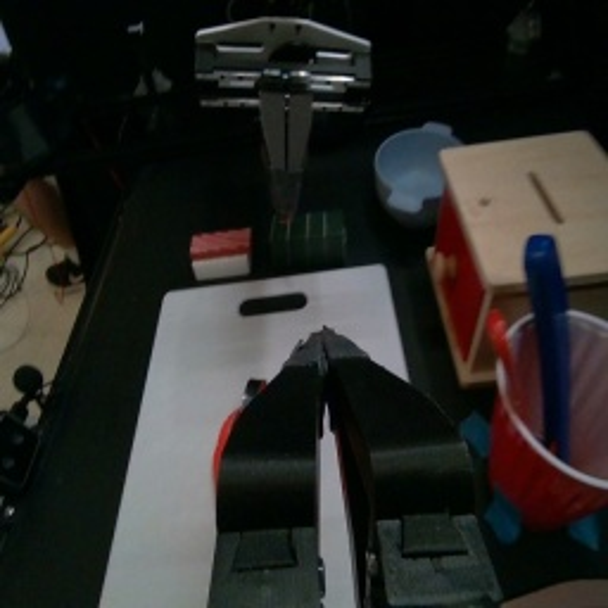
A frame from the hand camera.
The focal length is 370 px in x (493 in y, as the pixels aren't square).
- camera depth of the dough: not in the image
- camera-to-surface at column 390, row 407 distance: 8.8 centimetres
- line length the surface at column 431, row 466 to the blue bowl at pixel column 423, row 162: 48.0 centimetres
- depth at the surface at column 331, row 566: 27.8 centimetres
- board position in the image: column 238, row 357
